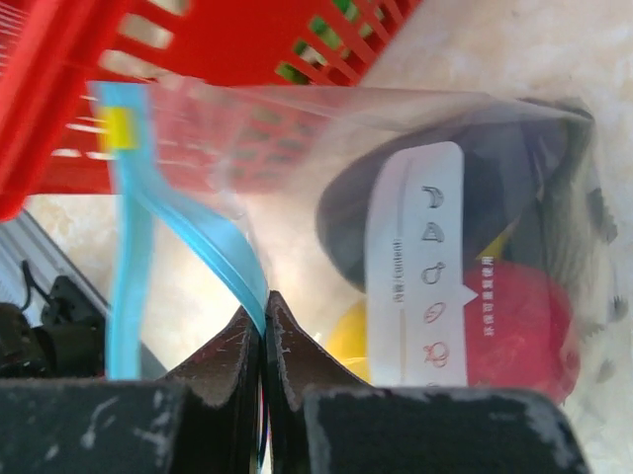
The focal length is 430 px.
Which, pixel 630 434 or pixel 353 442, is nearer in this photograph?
pixel 353 442

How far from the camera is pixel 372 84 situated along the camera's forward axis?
1.091 feet

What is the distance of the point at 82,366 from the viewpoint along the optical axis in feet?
1.36

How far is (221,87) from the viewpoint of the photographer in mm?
214

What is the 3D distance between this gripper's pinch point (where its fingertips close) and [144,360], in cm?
33.6

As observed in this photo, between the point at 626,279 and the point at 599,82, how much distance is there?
0.12 m

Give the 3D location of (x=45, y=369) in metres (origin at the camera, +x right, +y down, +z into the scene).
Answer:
(-0.250, 0.123, 0.369)

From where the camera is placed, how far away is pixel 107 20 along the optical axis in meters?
0.14

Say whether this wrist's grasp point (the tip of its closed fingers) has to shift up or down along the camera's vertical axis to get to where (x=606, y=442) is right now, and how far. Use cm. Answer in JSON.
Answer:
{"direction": "down", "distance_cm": 9.7}

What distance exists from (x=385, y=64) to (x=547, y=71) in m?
0.11

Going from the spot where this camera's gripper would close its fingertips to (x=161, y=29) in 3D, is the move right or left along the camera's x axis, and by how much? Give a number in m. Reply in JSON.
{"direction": "left", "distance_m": 0.045}

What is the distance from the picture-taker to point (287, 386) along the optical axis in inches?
2.86

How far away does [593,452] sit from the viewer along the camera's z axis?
0.26 metres

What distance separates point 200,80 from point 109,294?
34.0cm

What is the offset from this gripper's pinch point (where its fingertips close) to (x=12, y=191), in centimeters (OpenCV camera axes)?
(-9.8, -3.9, 0.5)

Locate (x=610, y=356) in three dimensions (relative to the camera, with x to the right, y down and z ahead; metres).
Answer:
(0.168, 0.069, 0.260)

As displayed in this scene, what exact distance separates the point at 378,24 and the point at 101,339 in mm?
403

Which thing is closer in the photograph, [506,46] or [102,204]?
[506,46]

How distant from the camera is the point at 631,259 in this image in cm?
25.9

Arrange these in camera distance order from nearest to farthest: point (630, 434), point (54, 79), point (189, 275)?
1. point (54, 79)
2. point (630, 434)
3. point (189, 275)

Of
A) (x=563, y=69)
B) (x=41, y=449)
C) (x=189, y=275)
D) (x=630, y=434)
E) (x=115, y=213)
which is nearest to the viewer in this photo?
(x=41, y=449)

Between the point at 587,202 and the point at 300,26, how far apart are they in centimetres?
19.4

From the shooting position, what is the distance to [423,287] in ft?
0.58

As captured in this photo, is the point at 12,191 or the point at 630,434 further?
the point at 630,434

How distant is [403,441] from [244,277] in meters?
0.09

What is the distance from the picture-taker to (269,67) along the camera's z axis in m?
0.23

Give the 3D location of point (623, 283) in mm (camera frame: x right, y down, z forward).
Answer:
(175, 27, 260)
